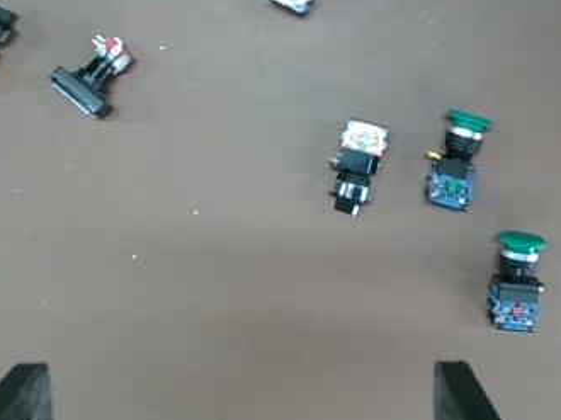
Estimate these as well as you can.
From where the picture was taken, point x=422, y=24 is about 540 mm away.
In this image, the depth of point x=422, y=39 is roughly 542 mm.
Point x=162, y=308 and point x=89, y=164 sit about 142 mm from each other.
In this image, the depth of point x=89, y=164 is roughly 576 mm.
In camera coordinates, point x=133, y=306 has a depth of 591 mm.
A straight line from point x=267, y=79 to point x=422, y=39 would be 135 mm long.
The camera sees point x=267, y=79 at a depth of 556 mm.
